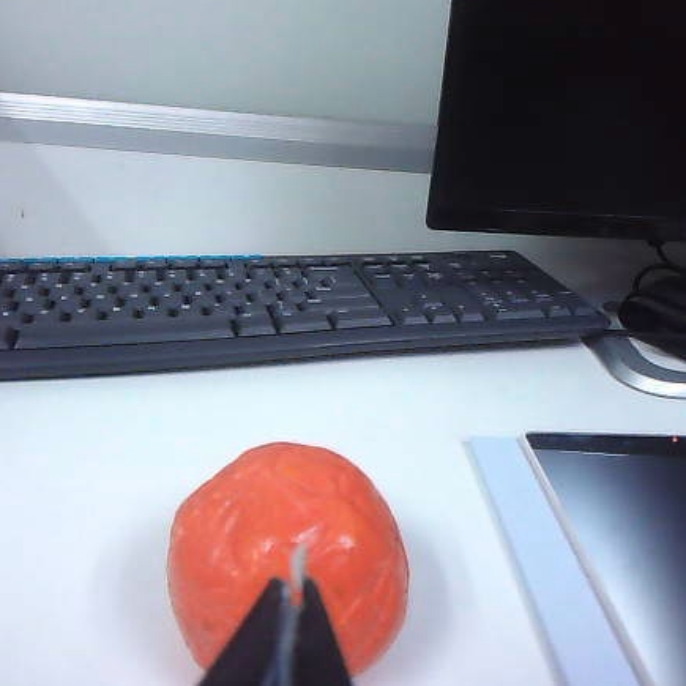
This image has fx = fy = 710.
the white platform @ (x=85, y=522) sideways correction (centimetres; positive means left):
10.3
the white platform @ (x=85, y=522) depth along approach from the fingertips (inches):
5.7
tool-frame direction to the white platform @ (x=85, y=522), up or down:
down
